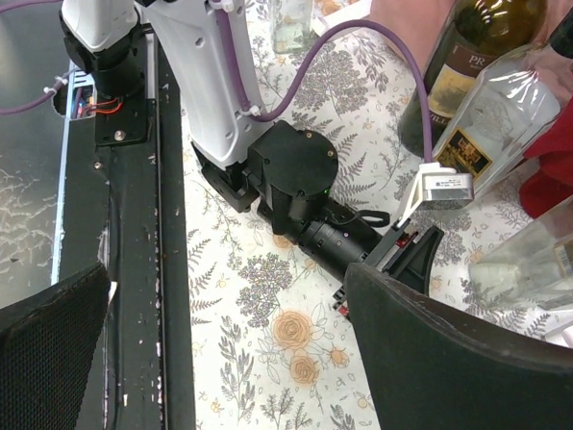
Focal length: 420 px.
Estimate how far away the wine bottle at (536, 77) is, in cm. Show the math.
Real span ≈ 5.6 cm
Edge pixels: (508, 54), (566, 102)
Apparent span = √((566 - 508)² + (102 - 54)²) = 75 px
Distance from the camera = focal length · real span / apparent span = 420 · 5.6 / 75 = 31.4 cm
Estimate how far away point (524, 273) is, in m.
0.370
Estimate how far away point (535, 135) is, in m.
0.312
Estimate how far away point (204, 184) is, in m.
0.522
